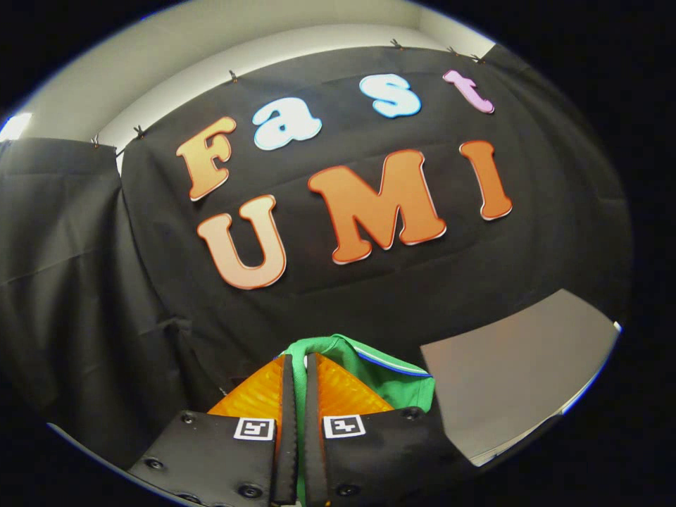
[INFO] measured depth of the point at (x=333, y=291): 726 mm
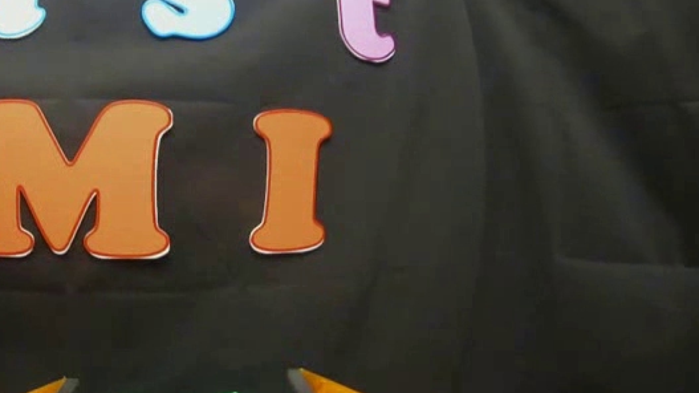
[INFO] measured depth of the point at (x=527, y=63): 1082 mm
